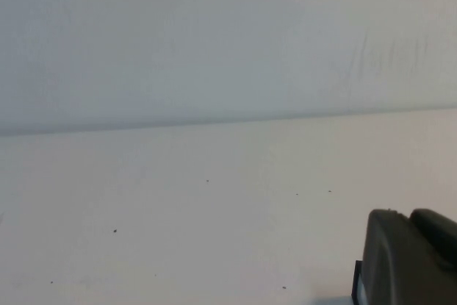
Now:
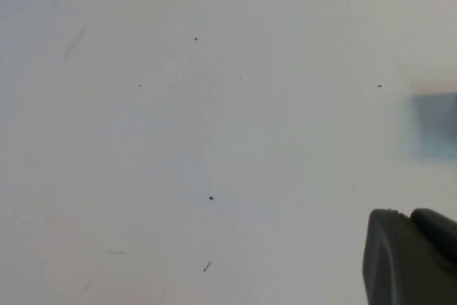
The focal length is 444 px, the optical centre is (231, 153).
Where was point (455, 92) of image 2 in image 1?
[349, 296]
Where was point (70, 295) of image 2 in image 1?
out of view
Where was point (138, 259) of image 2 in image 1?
out of view
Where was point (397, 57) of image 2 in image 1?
[298, 257]
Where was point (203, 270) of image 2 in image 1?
out of view
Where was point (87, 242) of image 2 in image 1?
out of view
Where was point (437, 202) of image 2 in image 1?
out of view
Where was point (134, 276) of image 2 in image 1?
out of view
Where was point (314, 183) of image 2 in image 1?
out of view
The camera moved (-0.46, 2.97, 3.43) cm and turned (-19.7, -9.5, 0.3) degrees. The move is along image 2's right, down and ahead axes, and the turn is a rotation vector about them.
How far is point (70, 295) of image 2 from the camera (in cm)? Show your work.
Same point in image 1: out of view, so can't triangulate
Depth ≈ 23.0 cm
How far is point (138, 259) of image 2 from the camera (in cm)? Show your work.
Same point in image 1: out of view, so can't triangulate
Depth ≈ 24.0 cm
